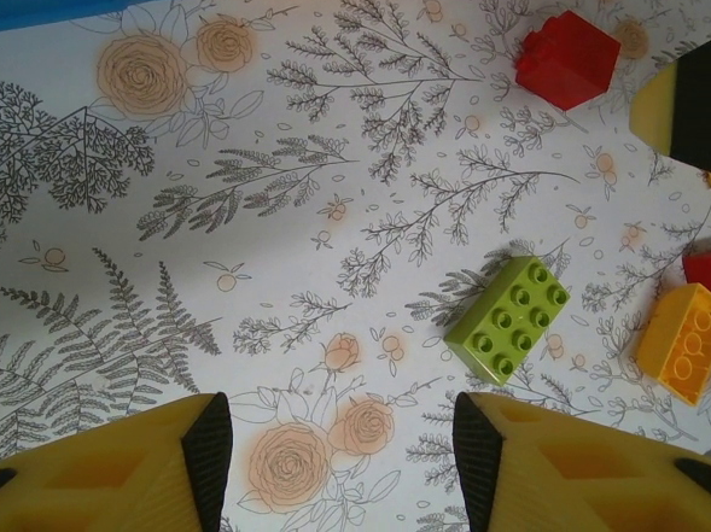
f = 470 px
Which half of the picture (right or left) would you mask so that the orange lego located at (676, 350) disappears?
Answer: right
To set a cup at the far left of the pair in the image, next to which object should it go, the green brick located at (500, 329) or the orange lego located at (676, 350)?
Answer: the green brick
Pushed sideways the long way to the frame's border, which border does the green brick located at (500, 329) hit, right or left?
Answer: left
